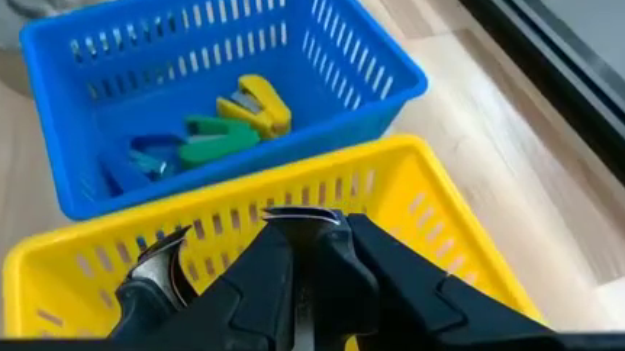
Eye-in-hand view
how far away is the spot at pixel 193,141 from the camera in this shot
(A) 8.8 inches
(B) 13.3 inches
A
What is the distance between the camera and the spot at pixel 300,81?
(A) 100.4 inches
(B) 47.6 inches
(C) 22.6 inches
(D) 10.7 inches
D
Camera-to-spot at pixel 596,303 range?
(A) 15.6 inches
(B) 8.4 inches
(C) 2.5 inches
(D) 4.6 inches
B
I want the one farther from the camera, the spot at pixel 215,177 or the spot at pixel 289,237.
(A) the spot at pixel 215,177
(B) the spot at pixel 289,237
A
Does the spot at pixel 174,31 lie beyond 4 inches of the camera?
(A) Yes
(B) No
A
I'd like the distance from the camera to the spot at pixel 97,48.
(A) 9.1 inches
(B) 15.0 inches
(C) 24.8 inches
A
